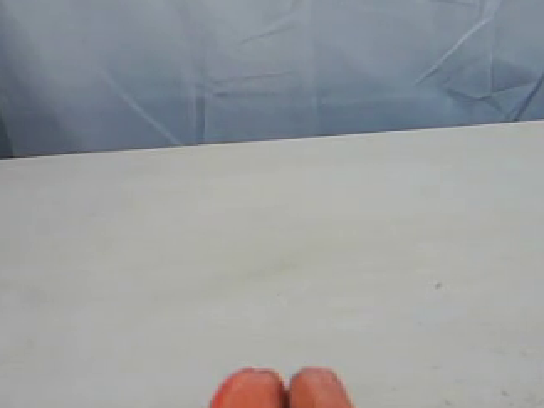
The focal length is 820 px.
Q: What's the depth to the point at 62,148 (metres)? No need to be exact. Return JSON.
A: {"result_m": 0.74}
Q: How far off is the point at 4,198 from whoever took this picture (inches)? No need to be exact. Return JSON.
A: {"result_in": 24}
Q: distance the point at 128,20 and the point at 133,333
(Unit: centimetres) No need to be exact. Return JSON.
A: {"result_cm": 32}
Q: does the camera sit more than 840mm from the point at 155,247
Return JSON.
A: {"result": false}
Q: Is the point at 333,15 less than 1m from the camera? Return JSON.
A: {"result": true}
